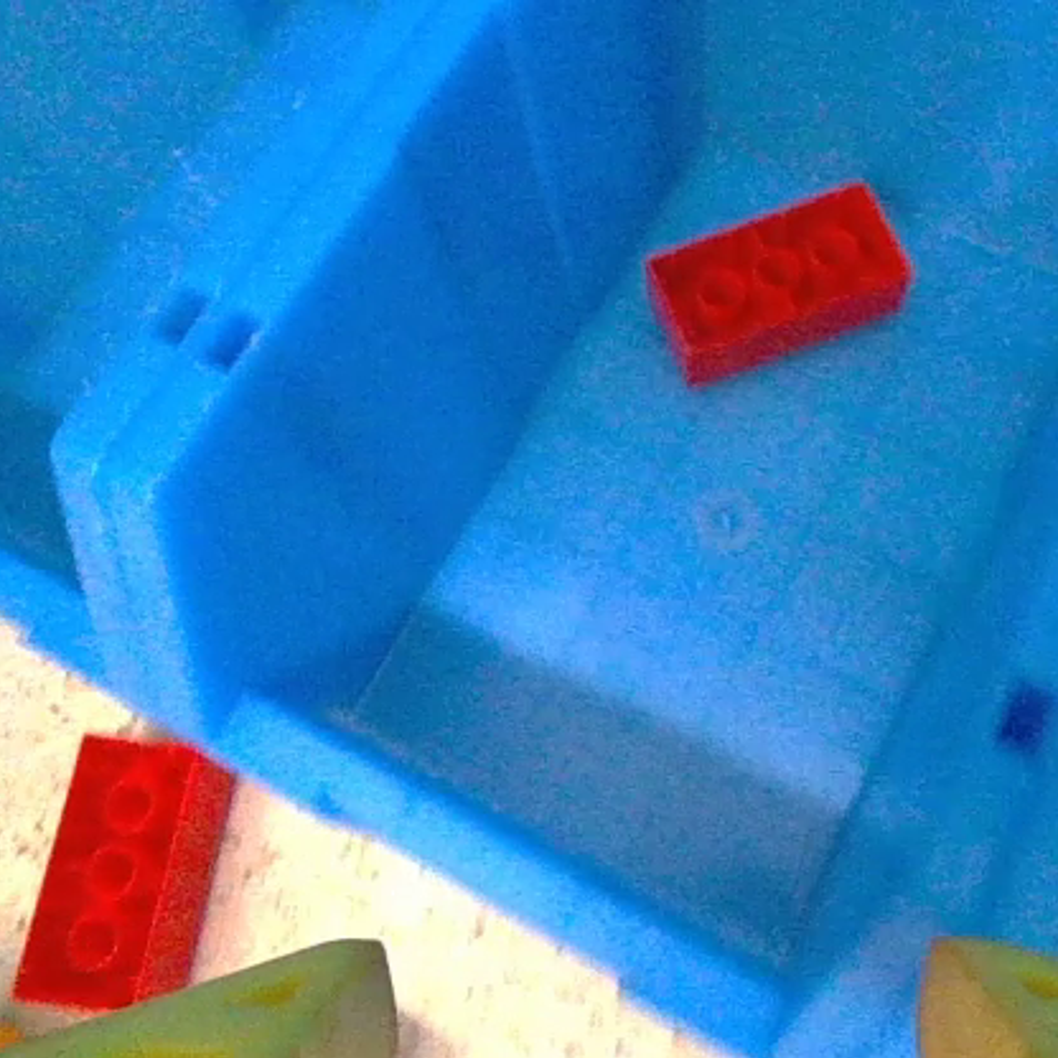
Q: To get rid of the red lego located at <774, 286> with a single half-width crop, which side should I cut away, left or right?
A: right
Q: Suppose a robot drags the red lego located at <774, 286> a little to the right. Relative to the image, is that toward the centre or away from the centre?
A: away from the centre
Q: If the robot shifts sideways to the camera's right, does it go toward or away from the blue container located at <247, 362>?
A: away from
